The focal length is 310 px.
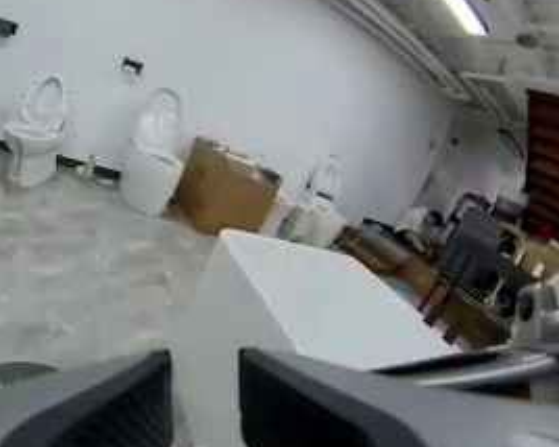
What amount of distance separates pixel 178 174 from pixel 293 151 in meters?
1.486

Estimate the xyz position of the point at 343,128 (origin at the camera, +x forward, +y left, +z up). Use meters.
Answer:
(3.565, -0.753, 1.076)

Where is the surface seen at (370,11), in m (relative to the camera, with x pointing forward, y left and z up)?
(2.735, -0.978, 2.035)

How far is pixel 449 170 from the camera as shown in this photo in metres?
5.060

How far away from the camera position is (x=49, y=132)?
1.723 metres

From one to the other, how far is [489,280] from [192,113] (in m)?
3.345

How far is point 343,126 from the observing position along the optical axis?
3550 millimetres

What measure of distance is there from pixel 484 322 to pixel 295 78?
2950 millimetres

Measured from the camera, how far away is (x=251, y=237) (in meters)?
1.143

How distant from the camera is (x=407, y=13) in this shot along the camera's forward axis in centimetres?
304.7

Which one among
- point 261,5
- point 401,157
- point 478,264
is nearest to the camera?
point 261,5

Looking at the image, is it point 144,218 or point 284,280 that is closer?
point 284,280

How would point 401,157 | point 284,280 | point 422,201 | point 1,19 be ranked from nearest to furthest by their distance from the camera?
point 284,280, point 1,19, point 401,157, point 422,201

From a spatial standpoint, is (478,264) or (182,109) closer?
(182,109)

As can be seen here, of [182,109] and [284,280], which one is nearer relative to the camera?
[284,280]

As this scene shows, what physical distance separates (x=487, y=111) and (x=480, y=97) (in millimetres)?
780

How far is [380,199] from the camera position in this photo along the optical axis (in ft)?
14.567

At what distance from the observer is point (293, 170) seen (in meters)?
3.454

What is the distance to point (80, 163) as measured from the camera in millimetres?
2285

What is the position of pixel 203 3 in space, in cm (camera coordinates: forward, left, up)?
(222.3, 56.7, 186.2)

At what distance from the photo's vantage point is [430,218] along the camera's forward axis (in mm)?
4478

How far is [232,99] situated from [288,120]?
2.187 ft

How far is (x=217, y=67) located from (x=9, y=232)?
215.2 cm
